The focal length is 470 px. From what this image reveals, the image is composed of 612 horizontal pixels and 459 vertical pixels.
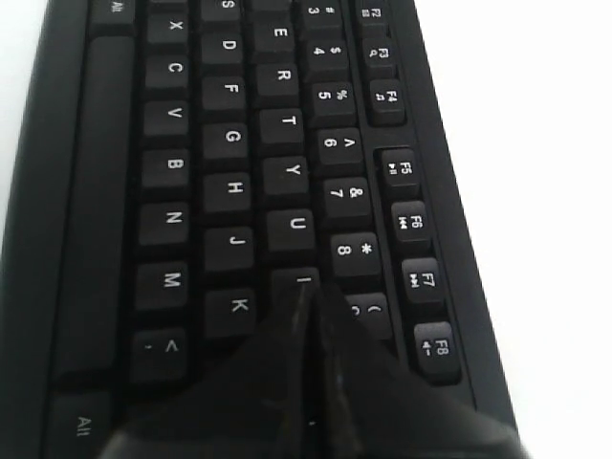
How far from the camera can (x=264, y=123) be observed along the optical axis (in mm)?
159

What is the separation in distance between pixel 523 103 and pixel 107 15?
16.3 centimetres

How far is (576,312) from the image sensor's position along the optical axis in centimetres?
16.1

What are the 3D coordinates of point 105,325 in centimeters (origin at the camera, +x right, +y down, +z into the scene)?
(-5.5, 3.2, 13.1)

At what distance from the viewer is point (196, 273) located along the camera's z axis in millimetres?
139

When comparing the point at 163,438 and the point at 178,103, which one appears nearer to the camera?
the point at 163,438

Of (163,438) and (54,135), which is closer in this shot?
(163,438)

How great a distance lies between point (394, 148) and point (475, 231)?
0.140ft

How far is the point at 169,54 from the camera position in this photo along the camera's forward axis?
168mm

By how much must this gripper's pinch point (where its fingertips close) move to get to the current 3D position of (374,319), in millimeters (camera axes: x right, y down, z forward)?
(18, -3, 15)

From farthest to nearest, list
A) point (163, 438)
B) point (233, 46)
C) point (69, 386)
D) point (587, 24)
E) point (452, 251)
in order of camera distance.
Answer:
point (587, 24), point (233, 46), point (452, 251), point (69, 386), point (163, 438)

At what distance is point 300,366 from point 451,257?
83 mm

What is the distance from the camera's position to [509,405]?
131 millimetres

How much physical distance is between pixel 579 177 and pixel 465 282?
7.5 cm

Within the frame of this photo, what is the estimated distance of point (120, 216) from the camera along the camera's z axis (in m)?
0.14

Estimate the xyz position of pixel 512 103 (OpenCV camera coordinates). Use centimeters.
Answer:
(8.3, -4.3, 19.0)

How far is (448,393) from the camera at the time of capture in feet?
0.43

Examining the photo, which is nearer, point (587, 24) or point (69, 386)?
point (69, 386)

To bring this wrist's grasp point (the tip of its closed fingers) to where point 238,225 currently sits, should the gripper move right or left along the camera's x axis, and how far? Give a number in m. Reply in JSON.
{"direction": "left", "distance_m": 0.022}

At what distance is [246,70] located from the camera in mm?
170

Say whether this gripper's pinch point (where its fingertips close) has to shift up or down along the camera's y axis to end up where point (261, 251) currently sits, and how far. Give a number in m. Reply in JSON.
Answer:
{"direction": "up", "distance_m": 0.021}

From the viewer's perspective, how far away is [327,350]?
0.273ft

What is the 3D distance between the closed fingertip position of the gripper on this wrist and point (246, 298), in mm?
26

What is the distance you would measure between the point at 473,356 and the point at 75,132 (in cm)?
14.3

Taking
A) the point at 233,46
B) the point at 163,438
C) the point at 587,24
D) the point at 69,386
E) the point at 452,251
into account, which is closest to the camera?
the point at 163,438

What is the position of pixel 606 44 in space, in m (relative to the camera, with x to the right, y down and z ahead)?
(0.130, -0.072, 0.205)
